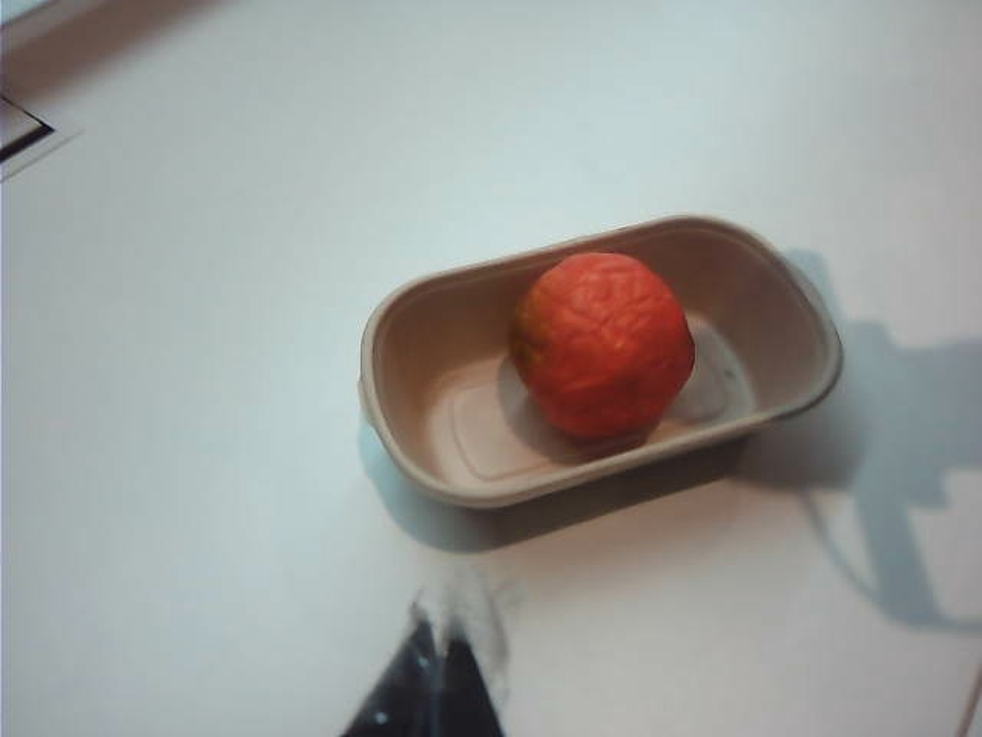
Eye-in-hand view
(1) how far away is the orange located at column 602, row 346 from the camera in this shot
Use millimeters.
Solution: Roughly 260 millimeters.
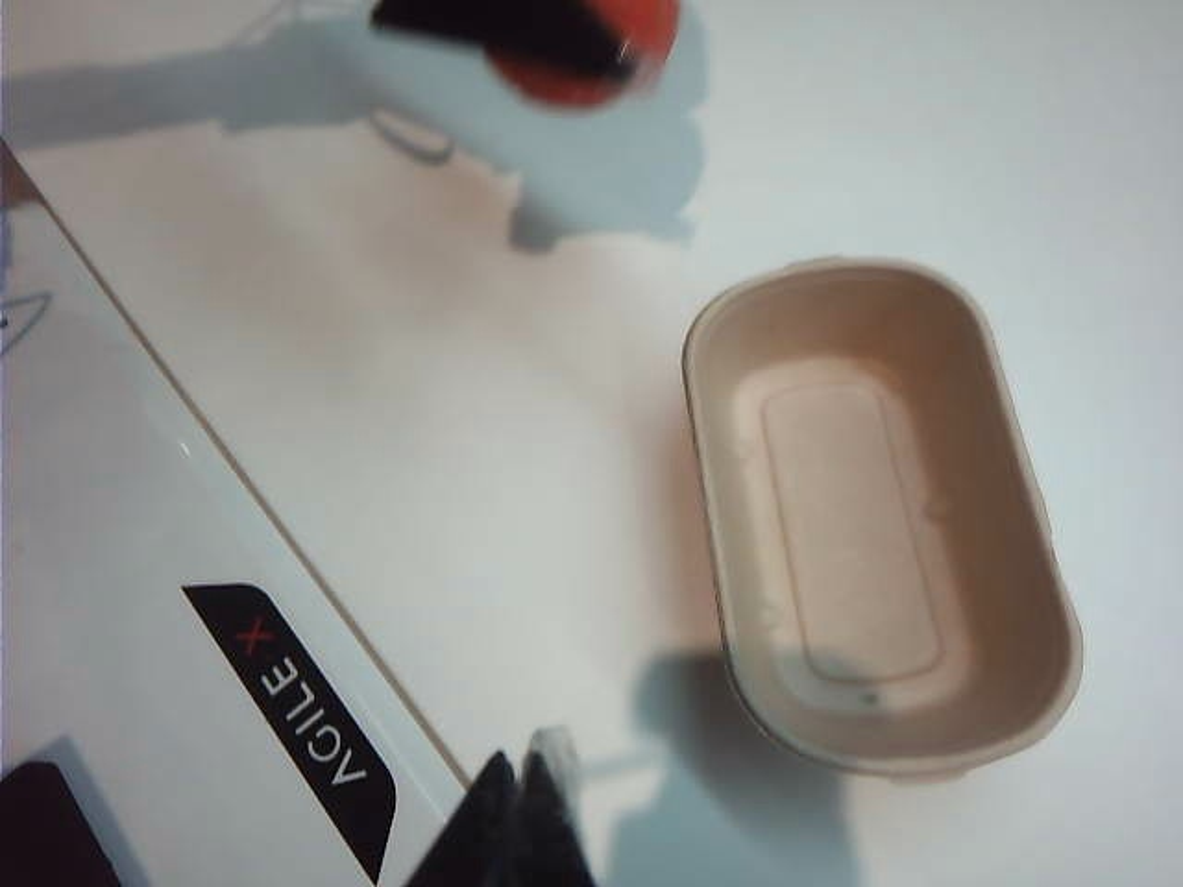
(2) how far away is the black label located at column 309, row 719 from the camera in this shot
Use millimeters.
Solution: Roughly 340 millimeters.
